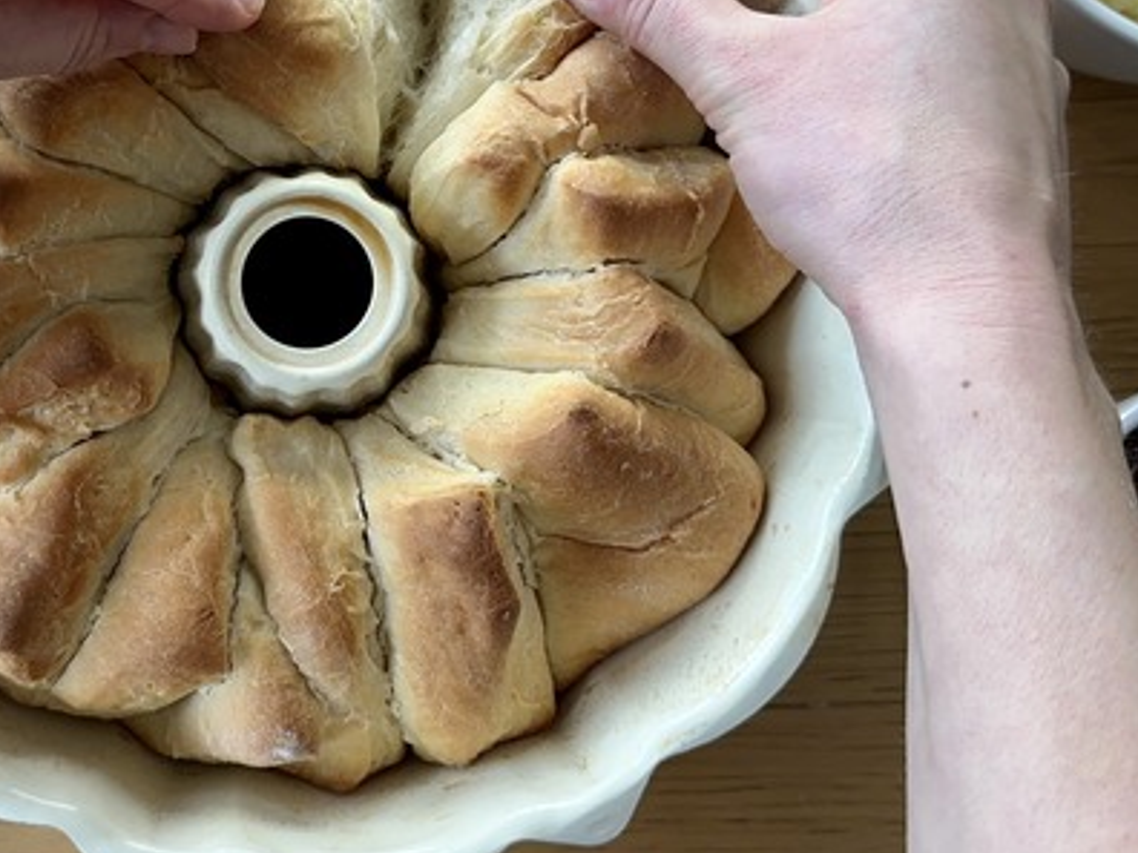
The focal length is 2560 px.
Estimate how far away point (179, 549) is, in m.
0.525
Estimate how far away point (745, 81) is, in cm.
52.4
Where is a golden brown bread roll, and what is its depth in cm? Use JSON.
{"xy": [372, 498], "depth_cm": 53.2}
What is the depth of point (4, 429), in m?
0.526
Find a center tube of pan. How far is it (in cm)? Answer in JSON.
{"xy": [306, 294], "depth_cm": 56.4}
